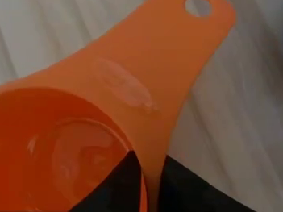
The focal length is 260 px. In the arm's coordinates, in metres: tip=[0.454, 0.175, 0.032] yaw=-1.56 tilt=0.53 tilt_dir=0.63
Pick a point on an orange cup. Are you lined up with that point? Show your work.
Orange cup: at (68, 140)
Going straight down, the gripper lands at: (167, 158)
Offset right in the picture: about -0.043 m
Offset up in the picture: about 0.010 m
Picture right, in the arm's axes = (cos(yaw), sin(yaw)) = (cos(-1.56), sin(-1.56)) = (0.011, -1.000)
Picture up, in the arm's axes = (-sin(yaw), cos(yaw)) = (1.000, 0.011)
Move = offset right * picture right + offset up * picture up = -0.043 * (0.011, -1.000) + 0.010 * (1.000, 0.011) = (0.010, 0.043) m
Goal = tip + move = (0.454, 0.175) + (0.010, 0.043) = (0.464, 0.218) m
Distance to move = sqrt(0.010^2 + 0.043^2) = 0.044 m
Lined up (within 0.02 m)? 0.044 >= 0.02, so no
